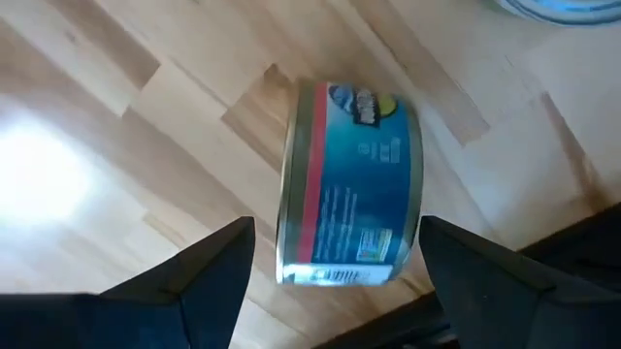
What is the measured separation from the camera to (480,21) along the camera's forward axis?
138 mm

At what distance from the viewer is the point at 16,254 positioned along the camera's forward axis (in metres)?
0.247

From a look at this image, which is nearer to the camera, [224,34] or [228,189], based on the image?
[224,34]

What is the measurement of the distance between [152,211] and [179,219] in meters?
0.019

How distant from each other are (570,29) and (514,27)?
0.024 metres

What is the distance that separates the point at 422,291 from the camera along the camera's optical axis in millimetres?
221

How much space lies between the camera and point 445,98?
0.156 metres

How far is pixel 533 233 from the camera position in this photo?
0.628ft

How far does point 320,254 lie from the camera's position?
0.337 ft

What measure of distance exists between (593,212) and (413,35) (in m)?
0.149

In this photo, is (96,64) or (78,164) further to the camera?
(78,164)

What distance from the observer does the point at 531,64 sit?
145 mm

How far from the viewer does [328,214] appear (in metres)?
0.098

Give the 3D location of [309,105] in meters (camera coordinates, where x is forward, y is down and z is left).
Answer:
(0.108, -0.025, 0.001)

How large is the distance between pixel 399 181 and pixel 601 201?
0.157 metres

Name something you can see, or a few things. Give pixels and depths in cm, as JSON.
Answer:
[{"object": "blue-labelled tin", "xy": [351, 184], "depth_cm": 9.8}]

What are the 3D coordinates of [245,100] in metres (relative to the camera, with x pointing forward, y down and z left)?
(0.166, -0.041, 0.036)

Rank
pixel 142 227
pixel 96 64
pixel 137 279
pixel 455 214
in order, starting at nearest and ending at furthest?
pixel 137 279 → pixel 96 64 → pixel 455 214 → pixel 142 227
